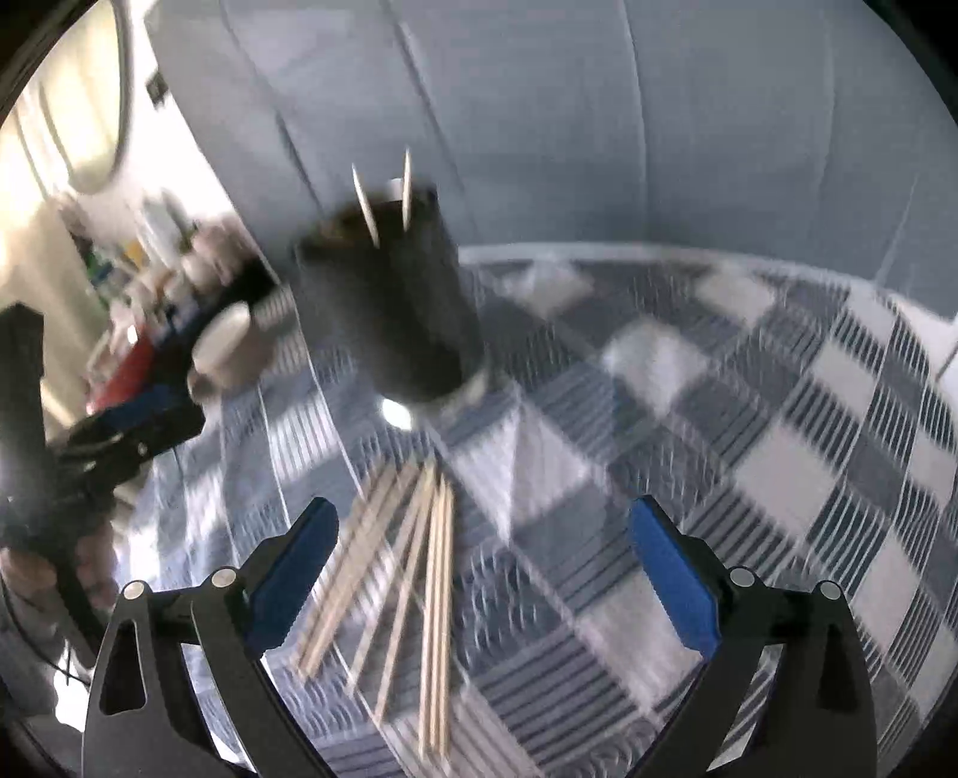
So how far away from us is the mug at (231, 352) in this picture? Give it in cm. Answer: Measured from the camera, the mug at (231, 352) is 35.9cm away.
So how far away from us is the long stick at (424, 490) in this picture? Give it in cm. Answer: Measured from the camera, the long stick at (424, 490) is 26.9cm away.
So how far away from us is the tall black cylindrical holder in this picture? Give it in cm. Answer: Measured from the camera, the tall black cylindrical holder is 21.5cm away.
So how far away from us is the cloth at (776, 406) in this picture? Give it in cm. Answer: Measured from the camera, the cloth at (776, 406) is 23.0cm away.
